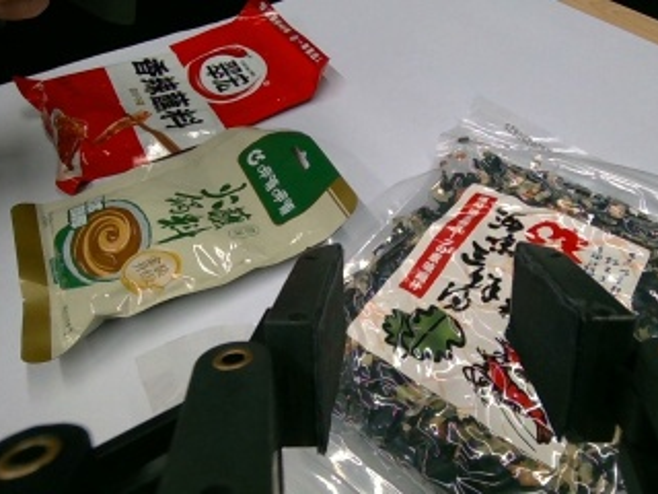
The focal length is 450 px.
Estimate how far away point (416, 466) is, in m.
0.17
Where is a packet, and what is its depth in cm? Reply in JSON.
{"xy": [134, 110], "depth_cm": 33.4}
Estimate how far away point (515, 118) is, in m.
0.32
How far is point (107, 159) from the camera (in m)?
0.30
